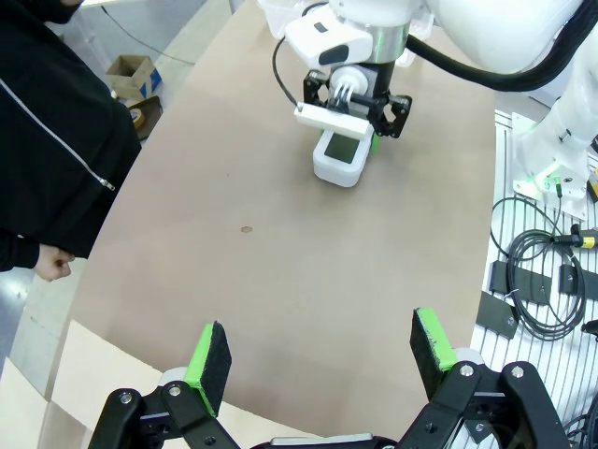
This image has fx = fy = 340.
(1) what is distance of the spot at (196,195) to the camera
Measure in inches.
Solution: Looks like 20.1 inches.
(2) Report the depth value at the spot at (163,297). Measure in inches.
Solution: 18.1 inches from the camera.
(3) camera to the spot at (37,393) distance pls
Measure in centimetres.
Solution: The depth is 31.2 centimetres.
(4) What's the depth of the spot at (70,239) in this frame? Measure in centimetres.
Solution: Its depth is about 56.2 centimetres.
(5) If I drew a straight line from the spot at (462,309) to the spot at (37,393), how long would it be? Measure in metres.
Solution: My estimate is 0.601 metres.
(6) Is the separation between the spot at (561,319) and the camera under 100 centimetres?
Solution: Yes.
